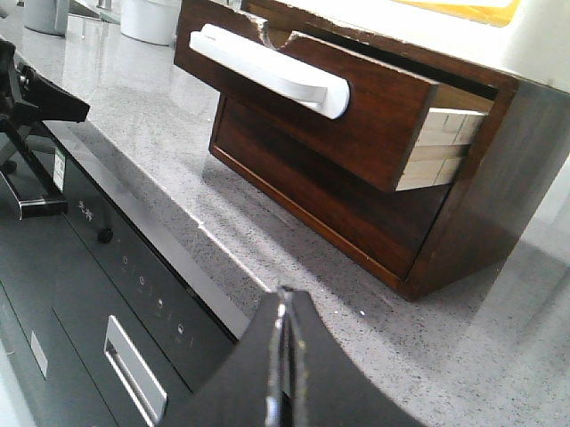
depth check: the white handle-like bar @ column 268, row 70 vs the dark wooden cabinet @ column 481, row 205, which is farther The dark wooden cabinet
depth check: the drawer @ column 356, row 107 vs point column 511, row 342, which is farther Point column 511, row 342
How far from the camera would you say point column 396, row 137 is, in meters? 0.297 meters
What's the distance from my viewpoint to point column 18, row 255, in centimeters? 93.3 centimeters
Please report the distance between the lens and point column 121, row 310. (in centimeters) 60.0 centimeters
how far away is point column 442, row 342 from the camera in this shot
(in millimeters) 364 millimeters
